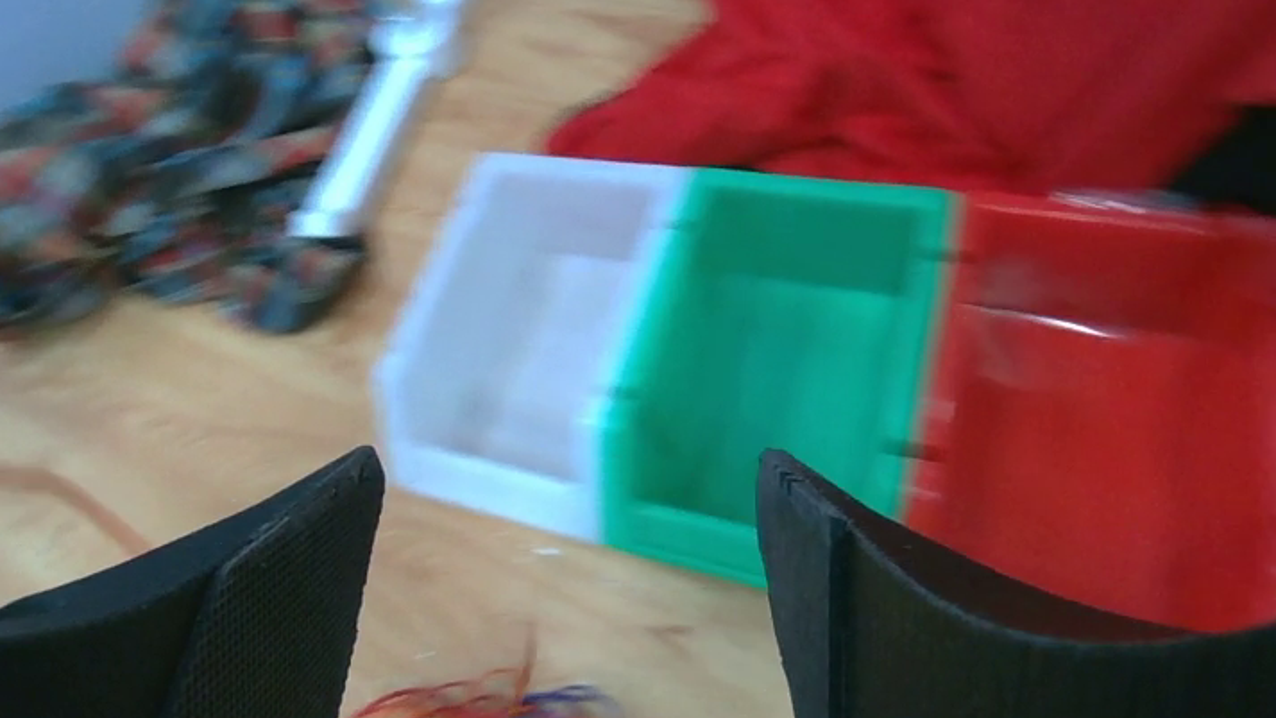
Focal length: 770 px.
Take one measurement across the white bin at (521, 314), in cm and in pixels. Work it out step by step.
Real size ≈ 18.6 cm
Edges: (474, 509), (561, 158)
Apparent size = √((561 - 474)² + (509 - 158)²) = 362 px
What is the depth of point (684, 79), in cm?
45.0
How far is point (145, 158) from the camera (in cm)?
52.5
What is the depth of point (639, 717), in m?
0.344
